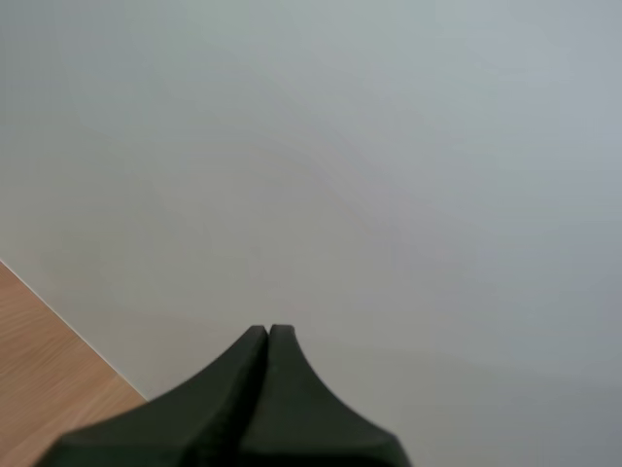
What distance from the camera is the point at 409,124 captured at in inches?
11.58

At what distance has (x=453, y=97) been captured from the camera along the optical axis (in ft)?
0.91

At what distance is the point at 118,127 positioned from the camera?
39.1 centimetres

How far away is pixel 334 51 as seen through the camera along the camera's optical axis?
296 millimetres

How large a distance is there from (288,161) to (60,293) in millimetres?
396

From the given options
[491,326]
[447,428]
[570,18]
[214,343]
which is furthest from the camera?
[214,343]

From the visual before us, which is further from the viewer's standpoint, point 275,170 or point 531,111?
point 275,170

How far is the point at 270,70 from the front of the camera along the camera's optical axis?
31.8cm

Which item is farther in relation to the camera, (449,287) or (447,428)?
(447,428)

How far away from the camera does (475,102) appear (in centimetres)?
27.4

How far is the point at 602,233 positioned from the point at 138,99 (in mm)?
420

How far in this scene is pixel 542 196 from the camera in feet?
0.91

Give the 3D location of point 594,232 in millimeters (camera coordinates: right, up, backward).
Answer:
(207, 4, -275)

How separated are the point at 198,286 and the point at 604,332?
37.8 cm

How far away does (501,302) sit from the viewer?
0.31 meters

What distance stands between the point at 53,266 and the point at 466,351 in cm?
51.6

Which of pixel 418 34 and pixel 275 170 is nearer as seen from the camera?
pixel 418 34

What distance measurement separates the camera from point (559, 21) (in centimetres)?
25.0

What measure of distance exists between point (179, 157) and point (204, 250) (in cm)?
9.9

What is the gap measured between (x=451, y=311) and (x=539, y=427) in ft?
0.44

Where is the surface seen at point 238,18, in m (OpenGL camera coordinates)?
(-0.063, 0.183, -0.313)

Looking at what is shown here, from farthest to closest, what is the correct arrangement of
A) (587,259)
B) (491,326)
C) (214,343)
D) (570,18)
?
(214,343), (491,326), (587,259), (570,18)

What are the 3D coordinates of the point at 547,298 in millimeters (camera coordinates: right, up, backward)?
(187, -48, -297)
